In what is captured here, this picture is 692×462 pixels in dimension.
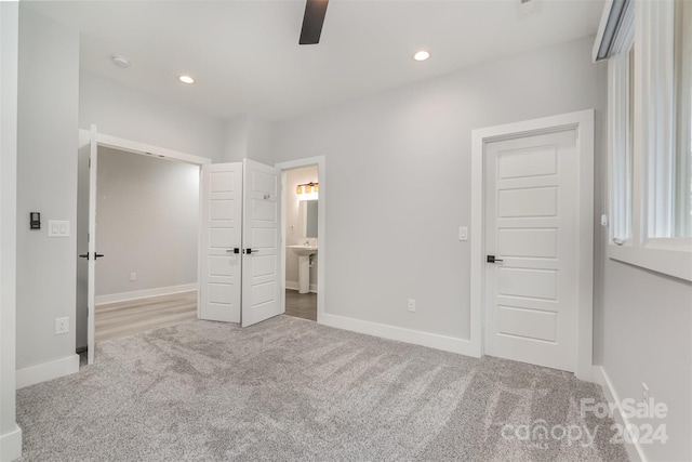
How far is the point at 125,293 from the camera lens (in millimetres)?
4977

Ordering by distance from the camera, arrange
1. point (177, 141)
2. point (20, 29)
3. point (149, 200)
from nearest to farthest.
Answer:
point (20, 29)
point (177, 141)
point (149, 200)

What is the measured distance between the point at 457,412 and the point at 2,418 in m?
2.44

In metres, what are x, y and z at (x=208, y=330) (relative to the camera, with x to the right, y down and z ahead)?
(-1.60, 1.15, 3.43)

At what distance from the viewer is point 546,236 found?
254cm

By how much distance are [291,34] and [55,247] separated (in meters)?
2.52

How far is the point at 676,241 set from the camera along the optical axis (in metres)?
1.19

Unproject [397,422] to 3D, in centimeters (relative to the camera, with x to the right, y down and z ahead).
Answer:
(31, 114, 177)

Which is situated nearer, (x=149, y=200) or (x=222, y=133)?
(x=222, y=133)

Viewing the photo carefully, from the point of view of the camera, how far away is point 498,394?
2.09 meters

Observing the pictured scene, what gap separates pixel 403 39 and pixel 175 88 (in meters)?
2.52

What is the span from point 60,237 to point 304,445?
8.03ft

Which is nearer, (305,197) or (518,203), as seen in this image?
(518,203)

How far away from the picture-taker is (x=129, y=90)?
3.24 metres

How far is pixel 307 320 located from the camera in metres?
3.85

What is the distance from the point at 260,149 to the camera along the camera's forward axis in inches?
160

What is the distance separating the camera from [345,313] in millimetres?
3568

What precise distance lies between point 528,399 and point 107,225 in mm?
5985

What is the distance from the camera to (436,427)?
5.65 feet

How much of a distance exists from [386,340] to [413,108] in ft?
8.11

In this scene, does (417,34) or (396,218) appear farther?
(396,218)

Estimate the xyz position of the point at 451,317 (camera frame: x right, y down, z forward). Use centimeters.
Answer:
(103, 84, 289)

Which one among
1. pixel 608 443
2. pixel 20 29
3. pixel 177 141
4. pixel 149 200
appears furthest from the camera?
pixel 149 200
